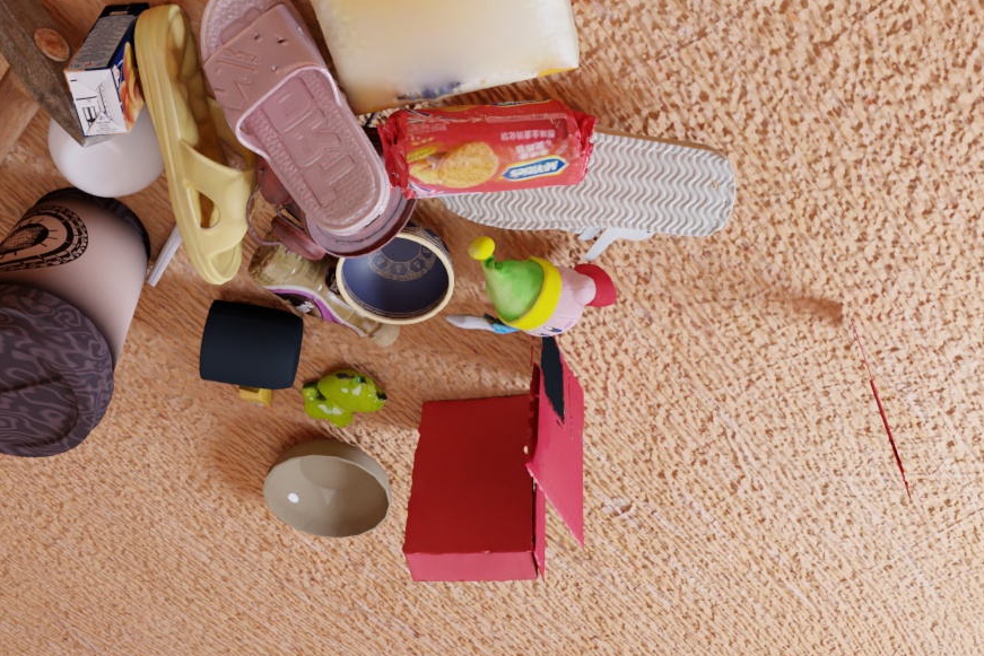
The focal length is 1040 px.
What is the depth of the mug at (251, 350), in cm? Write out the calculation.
Opposite edges: (201, 338), (300, 354)
Actual size across the line of sight ≈ 10.5 cm
Size in pixels = √((300 - 201)² + (354 - 338)²) = 100 px
Depth = focal length · actual size / size in pixels = 1040 · 10.5 / 100 = 109.2 cm
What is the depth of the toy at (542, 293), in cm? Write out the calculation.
Opposite edges: (468, 253), (616, 293)
Actual size across the line of sight ≈ 14.5 cm
Size in pixels = √((616 - 468)² + (293 - 253)²) = 153 px
Depth = focal length · actual size / size in pixels = 1040 · 14.5 / 153 = 98.6 cm
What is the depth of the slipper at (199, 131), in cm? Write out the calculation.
Opposite edges: (166, 4), (233, 277)
Actual size across the line of sight ≈ 25.1 cm
Size in pixels = √((233 - 166)² + (277 - 4)²) = 281 px
Depth = focal length · actual size / size in pixels = 1040 · 25.1 / 281 = 92.9 cm
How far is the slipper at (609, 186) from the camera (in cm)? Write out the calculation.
Opposite edges: (439, 197), (733, 203)
Actual size across the line of sight ≈ 26.1 cm
Size in pixels = √((733 - 439)² + (203 - 197)²) = 294 px
Depth = focal length · actual size / size in pixels = 1040 · 26.1 / 294 = 92.3 cm
